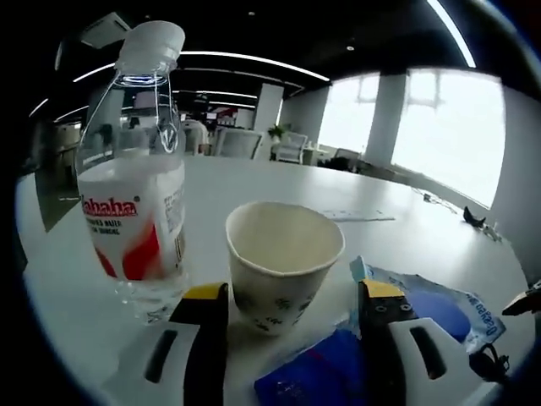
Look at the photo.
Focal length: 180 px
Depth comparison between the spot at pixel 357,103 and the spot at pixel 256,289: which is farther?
The spot at pixel 357,103
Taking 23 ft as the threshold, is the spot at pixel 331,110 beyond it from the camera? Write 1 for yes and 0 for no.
0
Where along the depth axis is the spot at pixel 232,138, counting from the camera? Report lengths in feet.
4.4 ft
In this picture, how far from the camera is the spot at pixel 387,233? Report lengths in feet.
1.0 ft
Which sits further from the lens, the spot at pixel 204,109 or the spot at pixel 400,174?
The spot at pixel 204,109
